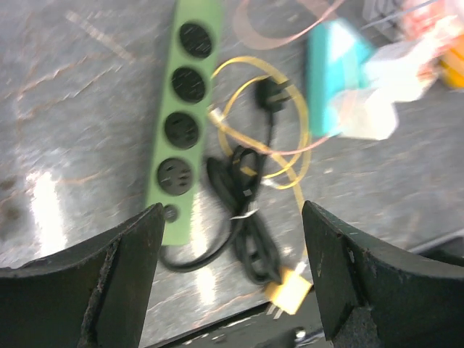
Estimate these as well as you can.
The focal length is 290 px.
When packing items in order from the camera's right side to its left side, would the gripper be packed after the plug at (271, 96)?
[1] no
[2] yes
2
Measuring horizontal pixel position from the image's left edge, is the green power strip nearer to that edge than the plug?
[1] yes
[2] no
1
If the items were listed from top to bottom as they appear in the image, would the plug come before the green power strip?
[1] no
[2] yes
1
